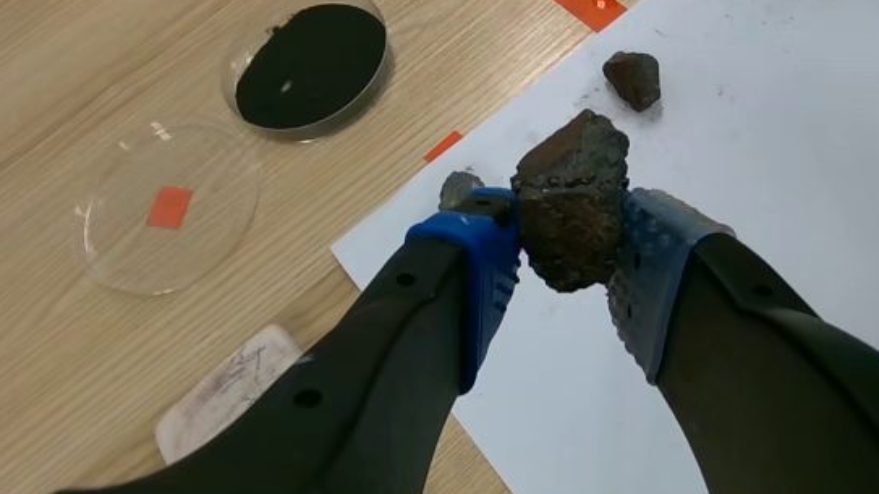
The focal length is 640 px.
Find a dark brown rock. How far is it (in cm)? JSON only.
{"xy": [572, 200], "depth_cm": 13.7}
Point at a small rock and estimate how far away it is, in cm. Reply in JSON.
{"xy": [632, 80], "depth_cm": 27.1}
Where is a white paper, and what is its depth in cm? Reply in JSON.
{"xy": [811, 104], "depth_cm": 26.8}
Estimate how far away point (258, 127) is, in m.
0.31
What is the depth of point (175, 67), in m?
0.34
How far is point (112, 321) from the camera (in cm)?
28.3
